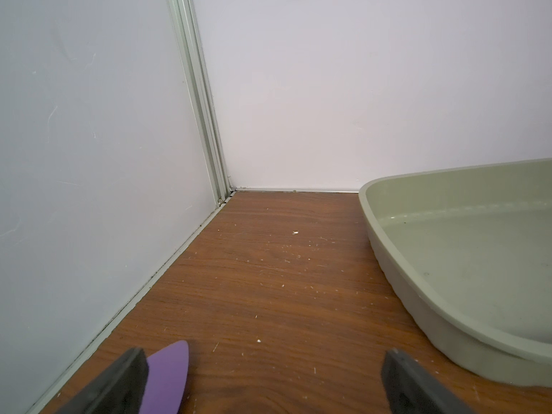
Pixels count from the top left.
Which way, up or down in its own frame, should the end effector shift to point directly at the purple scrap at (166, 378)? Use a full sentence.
In the gripper frame, pointing straight at the purple scrap at (166, 378) requires the gripper to move down.
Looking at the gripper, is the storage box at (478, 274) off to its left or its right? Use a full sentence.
For alignment with the storage box at (478, 274), the direction of travel is right.
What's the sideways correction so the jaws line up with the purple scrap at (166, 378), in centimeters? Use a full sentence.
The off-center distance of the purple scrap at (166, 378) from the gripper centerline is 7.9cm to the left.
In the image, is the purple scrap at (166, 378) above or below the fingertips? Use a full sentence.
The purple scrap at (166, 378) appears below the fingertips in the image.
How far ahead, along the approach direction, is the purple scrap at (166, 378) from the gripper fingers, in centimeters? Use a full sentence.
For the fingertips to be even with the purple scrap at (166, 378), the arm must advance 5.6cm.
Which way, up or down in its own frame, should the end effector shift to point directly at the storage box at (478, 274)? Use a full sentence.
For pointing at the storage box at (478, 274), the required vertical shift in the gripper frame is down.
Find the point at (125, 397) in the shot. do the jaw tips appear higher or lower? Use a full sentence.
The jaw tips are higher in the shot.
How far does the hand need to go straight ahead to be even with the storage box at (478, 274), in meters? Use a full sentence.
Projected onto the approach axis, the distance from the fingertips to the storage box at (478, 274) comes to 0.140m.
